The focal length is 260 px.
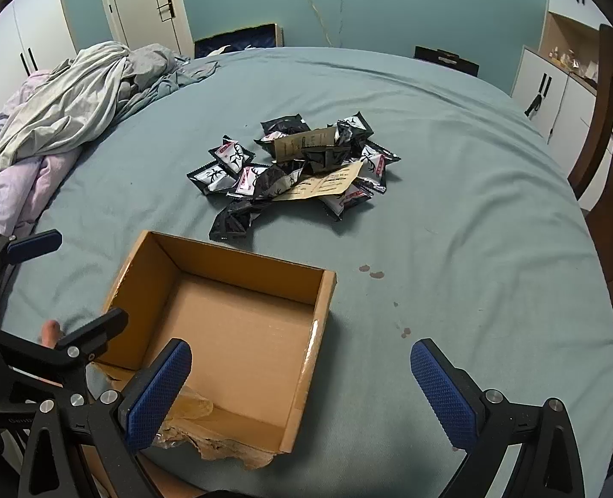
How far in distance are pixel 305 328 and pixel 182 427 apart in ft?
0.466

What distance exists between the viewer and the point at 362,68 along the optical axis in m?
0.599

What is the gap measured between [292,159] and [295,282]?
0.561 feet

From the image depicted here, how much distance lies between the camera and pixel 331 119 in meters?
0.429

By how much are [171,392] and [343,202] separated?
24.6 centimetres

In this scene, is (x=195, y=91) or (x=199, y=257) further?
(x=195, y=91)

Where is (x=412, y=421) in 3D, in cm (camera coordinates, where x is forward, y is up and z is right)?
(18.0, -14.9, 9.5)

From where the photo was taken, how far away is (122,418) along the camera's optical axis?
53 mm

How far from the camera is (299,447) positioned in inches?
6.99

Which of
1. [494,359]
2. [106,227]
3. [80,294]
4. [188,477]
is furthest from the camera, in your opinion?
[106,227]

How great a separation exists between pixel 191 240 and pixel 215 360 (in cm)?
11.4

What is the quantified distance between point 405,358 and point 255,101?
540 millimetres

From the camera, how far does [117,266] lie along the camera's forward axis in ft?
0.906

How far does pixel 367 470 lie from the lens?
15.9 cm

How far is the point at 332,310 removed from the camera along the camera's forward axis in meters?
0.246

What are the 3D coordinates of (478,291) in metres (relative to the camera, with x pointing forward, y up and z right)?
(0.242, -0.043, 0.189)

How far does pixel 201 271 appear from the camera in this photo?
10.01 inches

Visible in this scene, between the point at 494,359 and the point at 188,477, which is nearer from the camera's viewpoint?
the point at 188,477

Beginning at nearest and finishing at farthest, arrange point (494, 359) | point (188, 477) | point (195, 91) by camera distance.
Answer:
point (188, 477) < point (494, 359) < point (195, 91)

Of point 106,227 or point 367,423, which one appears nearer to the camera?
point 367,423

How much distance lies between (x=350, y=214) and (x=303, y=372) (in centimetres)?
20.3

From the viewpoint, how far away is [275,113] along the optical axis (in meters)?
0.451

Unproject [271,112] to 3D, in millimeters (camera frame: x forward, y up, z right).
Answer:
(456, 263, -65)
